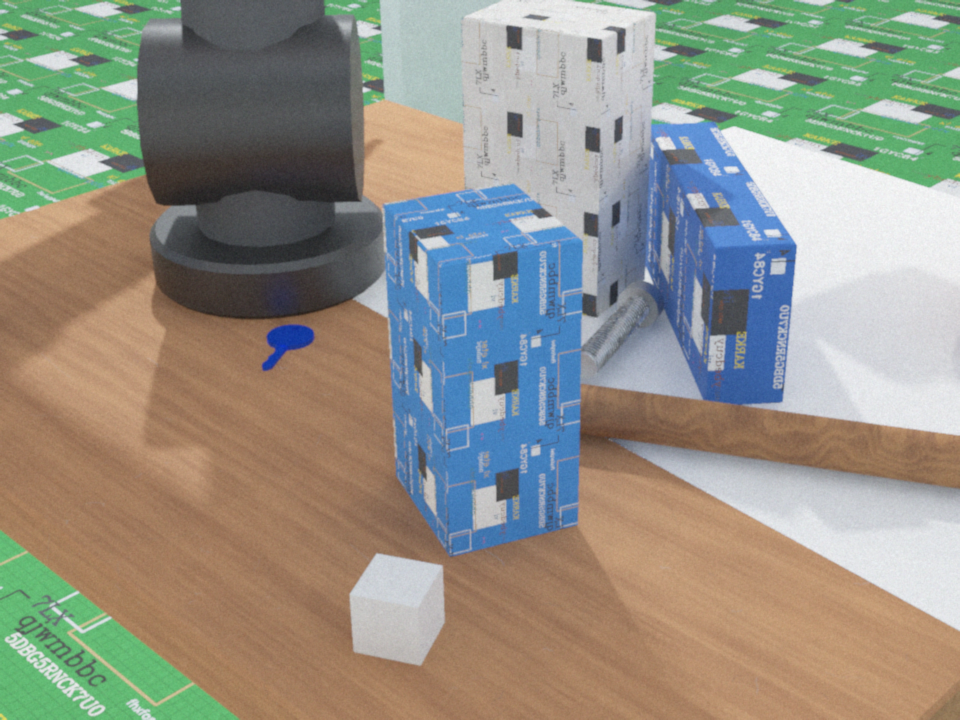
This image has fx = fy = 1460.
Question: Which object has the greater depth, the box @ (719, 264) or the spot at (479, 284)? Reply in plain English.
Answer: From the camera's viewpoint, the farther of the box @ (719, 264) and the spot at (479, 284) is the box @ (719, 264).

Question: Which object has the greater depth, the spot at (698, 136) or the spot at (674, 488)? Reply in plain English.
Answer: From the camera's viewpoint, the farther of the spot at (698, 136) and the spot at (674, 488) is the spot at (698, 136).

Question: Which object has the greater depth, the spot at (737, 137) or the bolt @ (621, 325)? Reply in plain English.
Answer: From the camera's viewpoint, the farther of the spot at (737, 137) and the bolt @ (621, 325) is the spot at (737, 137).

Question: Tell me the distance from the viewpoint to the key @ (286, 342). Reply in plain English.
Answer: The depth at the key @ (286, 342) is 82.3 cm.

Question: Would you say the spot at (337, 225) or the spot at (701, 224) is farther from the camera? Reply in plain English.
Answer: Checking the spot at (337, 225) against the spot at (701, 224), the farther from the camera turns out to be the spot at (337, 225).

